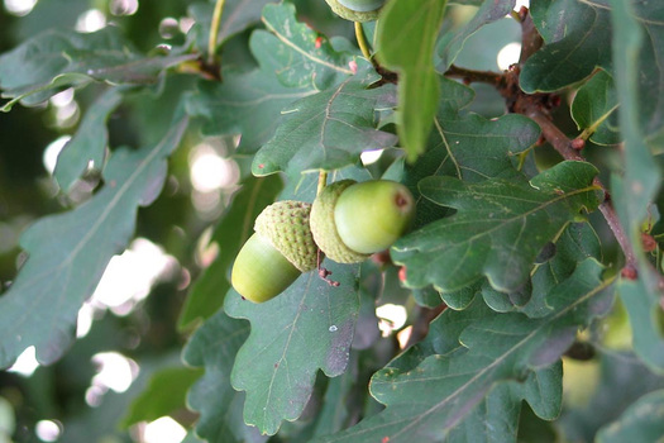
The longest visible dimension of the pair of acorn at pixel x=324, y=229 is 5 centimetres.
A ruler laid along the acorn cap at pixel x=329, y=225 would read about 2 centimetres.
